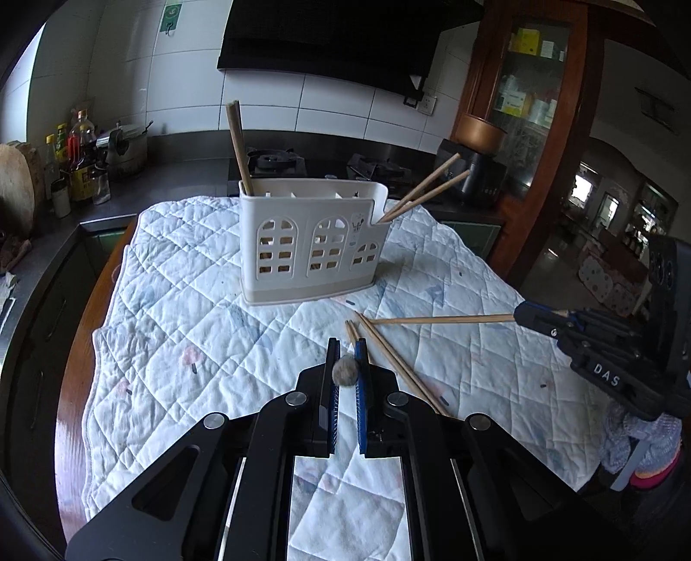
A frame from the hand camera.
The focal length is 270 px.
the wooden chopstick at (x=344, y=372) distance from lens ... 9.2 cm
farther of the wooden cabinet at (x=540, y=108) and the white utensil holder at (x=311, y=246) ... The wooden cabinet
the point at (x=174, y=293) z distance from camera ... 30.4 cm
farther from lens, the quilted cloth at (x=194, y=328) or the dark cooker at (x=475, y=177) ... The dark cooker
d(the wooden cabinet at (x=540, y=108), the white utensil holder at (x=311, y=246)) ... 129.0 cm
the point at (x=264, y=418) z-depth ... 6.7 cm
